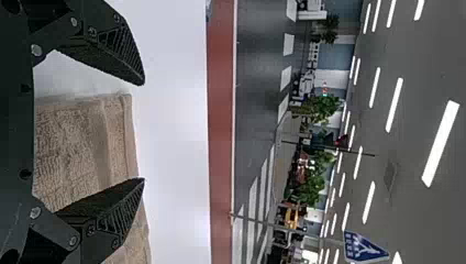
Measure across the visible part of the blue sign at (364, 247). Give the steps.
Physical size ≈ 41.5 cm
Opposite edges: (344, 247), (379, 247)
Size in pixels = 379 − 344 = 35 px
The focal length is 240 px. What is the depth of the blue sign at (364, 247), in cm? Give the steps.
Depth = focal length × physical size ÷ size in pixels = 240 × 41.5 ÷ 35 = 284.6 cm
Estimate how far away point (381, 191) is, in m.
5.403
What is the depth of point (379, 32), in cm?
793.0
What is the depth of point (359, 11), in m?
12.455
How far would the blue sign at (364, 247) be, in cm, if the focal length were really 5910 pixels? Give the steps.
Depth = focal length × physical size ÷ size in pixels = 5910 × 41.5 ÷ 35 = 7007.6 cm
